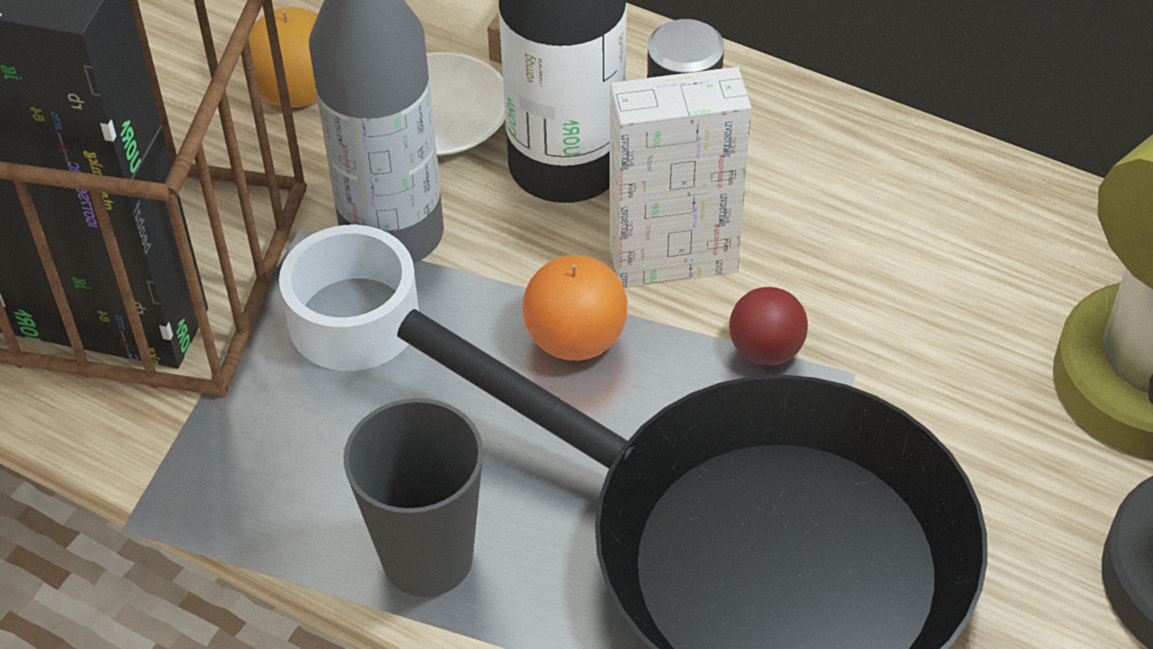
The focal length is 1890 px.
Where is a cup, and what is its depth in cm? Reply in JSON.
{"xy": [415, 474], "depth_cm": 118.3}
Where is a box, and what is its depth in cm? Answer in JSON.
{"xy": [677, 175], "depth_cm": 126.0}
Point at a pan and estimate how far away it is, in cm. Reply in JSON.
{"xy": [766, 511], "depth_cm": 121.5}
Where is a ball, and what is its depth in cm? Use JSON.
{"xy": [768, 325], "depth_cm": 125.6}
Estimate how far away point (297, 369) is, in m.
1.299
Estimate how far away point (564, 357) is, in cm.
127.6
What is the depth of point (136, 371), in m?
1.284
